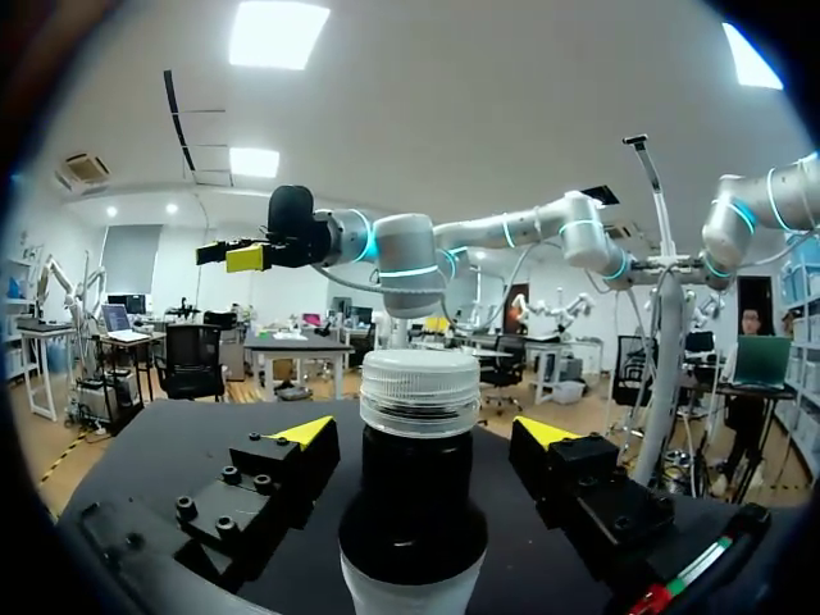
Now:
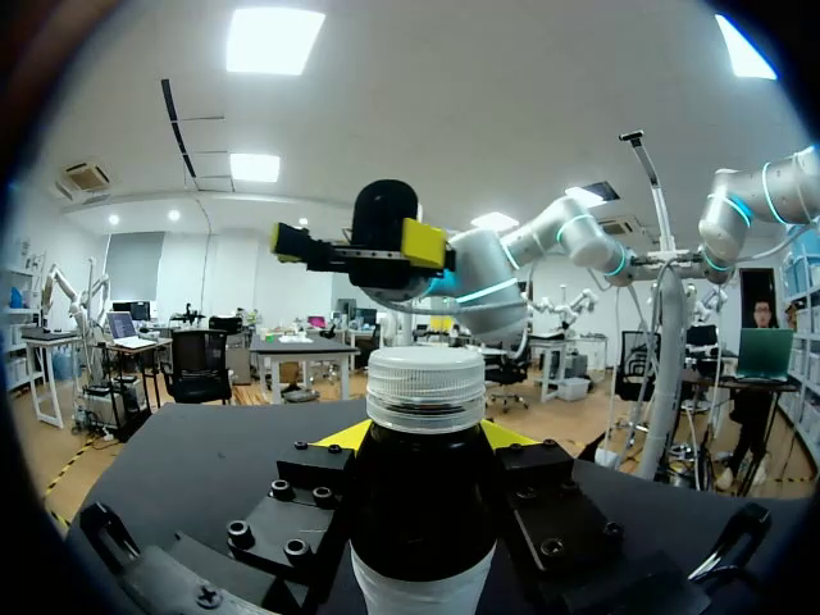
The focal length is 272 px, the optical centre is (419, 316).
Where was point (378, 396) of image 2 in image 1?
[372, 398]
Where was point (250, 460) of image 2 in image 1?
hidden
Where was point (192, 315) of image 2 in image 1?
[187, 310]
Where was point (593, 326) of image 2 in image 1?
[589, 329]
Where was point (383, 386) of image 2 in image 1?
[377, 387]
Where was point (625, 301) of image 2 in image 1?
[624, 305]
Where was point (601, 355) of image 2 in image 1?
[596, 359]
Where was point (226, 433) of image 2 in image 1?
[215, 431]
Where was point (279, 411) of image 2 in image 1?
[271, 409]
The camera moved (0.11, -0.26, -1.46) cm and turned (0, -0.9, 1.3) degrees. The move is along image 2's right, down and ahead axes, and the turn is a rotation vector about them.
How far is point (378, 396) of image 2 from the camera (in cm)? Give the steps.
Same point in image 1: (372, 398)
Lens distortion: small
Corrected for the turn = (372, 398) rotated by (0, 0.9, -1.3) degrees = (378, 399)
Disparity in y = 399 − 396 = 3 px, too small to triangulate
Depth ≈ 9.3 cm
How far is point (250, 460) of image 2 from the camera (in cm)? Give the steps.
Same point in image 1: hidden, so can't triangulate
Depth ≈ 31.5 cm
